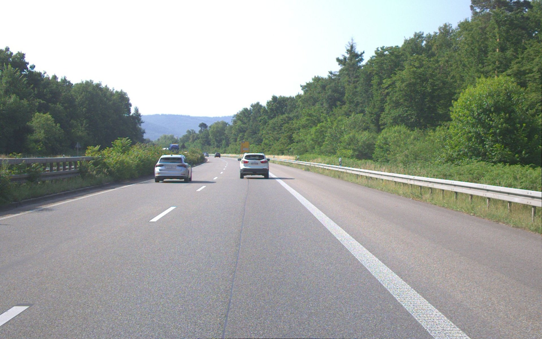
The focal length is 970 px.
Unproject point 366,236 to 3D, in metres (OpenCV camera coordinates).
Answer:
(1.81, 1.31, 17.95)

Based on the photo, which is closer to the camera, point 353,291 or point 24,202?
point 353,291

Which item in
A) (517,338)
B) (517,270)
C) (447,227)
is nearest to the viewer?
(517,338)

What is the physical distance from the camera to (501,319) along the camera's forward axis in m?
9.18

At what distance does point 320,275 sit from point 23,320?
4432 mm

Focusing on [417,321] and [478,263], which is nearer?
[417,321]

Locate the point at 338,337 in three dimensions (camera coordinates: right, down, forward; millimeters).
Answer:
(588, 1441, 8203)

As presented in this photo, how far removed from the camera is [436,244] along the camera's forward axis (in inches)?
654

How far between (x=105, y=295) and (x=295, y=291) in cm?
208

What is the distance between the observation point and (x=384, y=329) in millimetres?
8611

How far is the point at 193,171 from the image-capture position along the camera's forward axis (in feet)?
161

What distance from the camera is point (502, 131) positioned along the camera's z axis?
1478 inches

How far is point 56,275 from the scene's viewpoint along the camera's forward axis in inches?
480

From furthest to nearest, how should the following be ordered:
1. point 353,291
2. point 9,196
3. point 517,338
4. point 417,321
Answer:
point 9,196 → point 353,291 → point 417,321 → point 517,338

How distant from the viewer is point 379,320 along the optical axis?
898 centimetres

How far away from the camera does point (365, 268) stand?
13.0 meters

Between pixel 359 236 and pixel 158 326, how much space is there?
9696 millimetres

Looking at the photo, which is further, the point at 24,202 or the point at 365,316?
the point at 24,202

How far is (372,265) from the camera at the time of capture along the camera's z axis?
13505mm

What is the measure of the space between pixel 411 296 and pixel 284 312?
6.03ft

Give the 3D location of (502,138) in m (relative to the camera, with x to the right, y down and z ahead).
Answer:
(9.07, -1.07, 37.60)

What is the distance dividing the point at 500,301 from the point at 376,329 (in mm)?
2284

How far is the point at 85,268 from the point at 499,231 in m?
9.69
